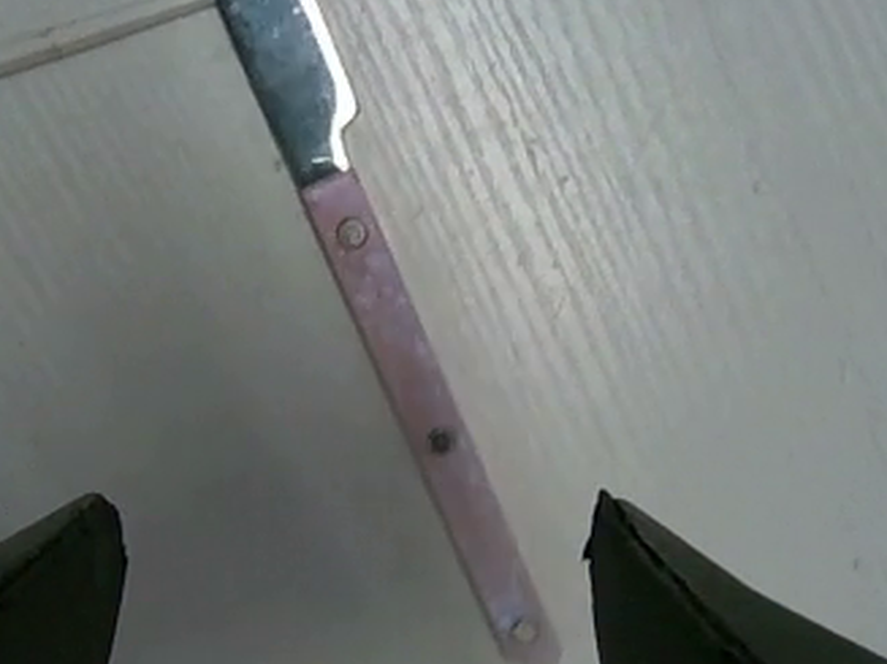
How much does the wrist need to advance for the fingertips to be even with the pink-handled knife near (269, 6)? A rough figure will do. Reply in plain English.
For the fingertips to be even with the pink-handled knife near (269, 6), the arm must advance 11 centimeters.
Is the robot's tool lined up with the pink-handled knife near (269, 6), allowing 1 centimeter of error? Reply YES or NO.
NO.
